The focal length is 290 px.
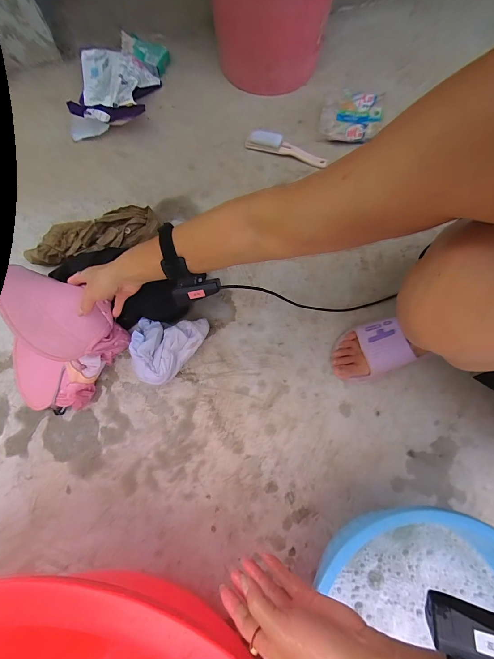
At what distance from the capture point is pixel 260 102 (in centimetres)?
80.2

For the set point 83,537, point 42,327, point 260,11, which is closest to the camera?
point 42,327

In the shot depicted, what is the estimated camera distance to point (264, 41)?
2.491 ft

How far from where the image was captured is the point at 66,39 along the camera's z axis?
30.49 inches

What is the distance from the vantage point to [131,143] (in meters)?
0.734

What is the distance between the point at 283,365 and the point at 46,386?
18.63 inches

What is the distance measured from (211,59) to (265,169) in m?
0.374

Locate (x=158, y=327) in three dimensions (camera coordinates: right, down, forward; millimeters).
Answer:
(-168, -3, 547)

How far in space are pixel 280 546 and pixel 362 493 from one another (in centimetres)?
17.9

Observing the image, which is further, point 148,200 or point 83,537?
point 148,200

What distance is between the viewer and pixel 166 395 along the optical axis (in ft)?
1.918

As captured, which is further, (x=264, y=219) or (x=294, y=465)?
(x=294, y=465)

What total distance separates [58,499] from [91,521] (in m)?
0.075

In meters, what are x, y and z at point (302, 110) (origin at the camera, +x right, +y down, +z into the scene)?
(0.150, -0.590, 0.783)

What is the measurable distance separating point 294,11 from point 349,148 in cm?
31.1

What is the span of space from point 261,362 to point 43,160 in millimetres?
777

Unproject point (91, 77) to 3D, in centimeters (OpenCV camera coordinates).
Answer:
(-39.9, -64.6, 74.5)

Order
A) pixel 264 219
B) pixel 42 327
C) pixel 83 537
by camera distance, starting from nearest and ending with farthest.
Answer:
pixel 264 219 → pixel 42 327 → pixel 83 537

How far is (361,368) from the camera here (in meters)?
0.569

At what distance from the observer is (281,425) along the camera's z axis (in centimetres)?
57.0

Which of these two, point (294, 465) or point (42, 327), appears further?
point (294, 465)

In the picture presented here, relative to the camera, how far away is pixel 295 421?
0.572 m

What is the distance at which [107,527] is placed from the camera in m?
0.527
